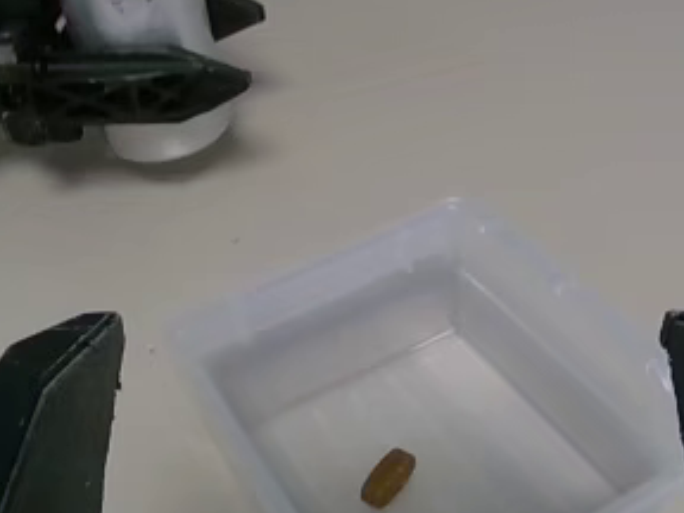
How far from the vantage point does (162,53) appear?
13.68 inches

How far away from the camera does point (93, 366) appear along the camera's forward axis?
4.48 inches

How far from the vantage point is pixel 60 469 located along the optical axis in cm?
10.1

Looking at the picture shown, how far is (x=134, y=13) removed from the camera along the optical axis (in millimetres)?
340

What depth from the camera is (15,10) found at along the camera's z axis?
0.350m

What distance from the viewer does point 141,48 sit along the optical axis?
0.348 meters

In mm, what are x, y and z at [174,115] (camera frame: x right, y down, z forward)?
(-64, -54, 357)

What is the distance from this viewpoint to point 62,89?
347 mm

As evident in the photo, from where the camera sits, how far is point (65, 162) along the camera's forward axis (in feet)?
1.418

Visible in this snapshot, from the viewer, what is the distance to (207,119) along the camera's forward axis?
1.238 ft
